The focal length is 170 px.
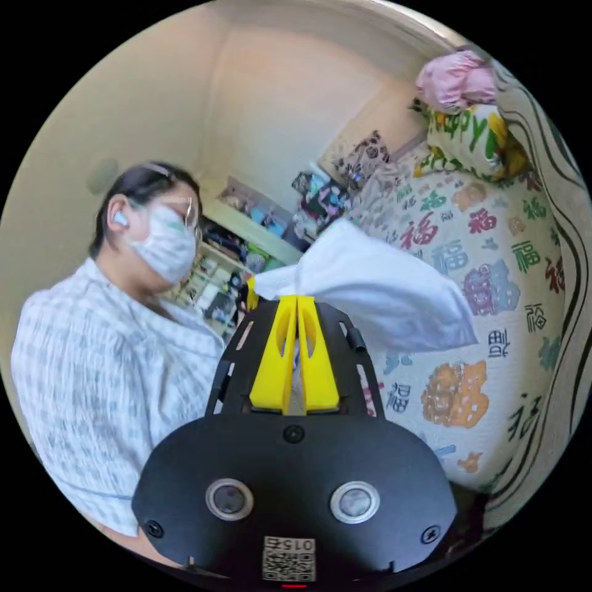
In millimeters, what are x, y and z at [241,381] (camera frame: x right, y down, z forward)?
(-23, 33, 65)

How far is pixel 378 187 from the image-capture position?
110.8cm

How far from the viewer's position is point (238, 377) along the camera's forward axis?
0.07 m

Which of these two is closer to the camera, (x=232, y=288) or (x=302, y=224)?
(x=302, y=224)

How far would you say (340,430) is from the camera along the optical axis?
1.76 inches

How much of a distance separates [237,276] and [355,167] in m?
2.43

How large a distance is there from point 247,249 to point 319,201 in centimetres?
152.5

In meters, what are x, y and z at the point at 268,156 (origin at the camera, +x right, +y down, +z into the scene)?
(-0.377, -1.857, 1.756)

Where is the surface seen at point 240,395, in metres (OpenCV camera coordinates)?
(-0.023, 0.037, 0.060)

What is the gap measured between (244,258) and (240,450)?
2.94 m

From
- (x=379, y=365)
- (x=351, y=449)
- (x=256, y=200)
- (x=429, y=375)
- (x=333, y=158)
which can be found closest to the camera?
(x=351, y=449)

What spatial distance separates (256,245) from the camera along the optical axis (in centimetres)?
273.4

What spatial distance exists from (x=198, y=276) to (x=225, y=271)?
50.3 centimetres

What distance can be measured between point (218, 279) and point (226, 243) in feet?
2.28

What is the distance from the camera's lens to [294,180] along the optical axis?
201.4 centimetres

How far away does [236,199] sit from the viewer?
271.0cm

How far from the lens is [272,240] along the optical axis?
2852 mm

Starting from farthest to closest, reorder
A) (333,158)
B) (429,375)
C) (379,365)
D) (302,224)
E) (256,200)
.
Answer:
(256,200), (302,224), (333,158), (379,365), (429,375)

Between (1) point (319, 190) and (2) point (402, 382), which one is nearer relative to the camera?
(2) point (402, 382)

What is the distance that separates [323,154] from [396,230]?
4.761 feet

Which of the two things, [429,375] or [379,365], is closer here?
[429,375]

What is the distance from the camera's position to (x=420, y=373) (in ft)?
1.16

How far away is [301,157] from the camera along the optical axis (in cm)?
163.8
